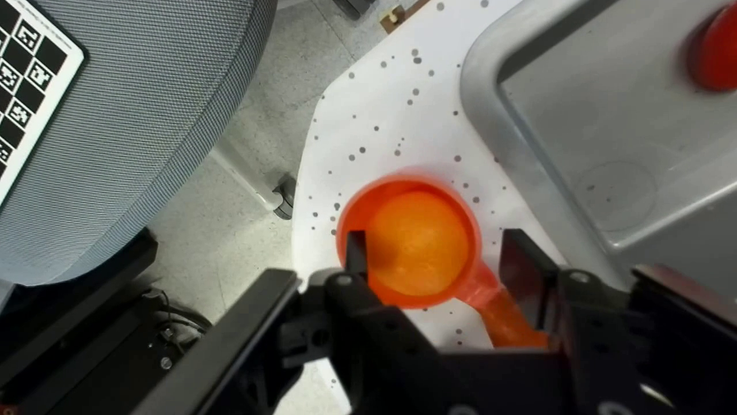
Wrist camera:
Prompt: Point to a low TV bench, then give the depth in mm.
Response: I can't tell, because I don't see any low TV bench.

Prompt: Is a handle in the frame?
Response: yes

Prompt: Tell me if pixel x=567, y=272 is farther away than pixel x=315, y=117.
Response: no

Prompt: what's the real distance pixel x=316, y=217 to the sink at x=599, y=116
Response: roughly 161 mm

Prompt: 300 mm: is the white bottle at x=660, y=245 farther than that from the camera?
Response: I can't answer that: there isn't a white bottle in the photo.

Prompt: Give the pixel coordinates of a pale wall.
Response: The camera can't see the pale wall from here.

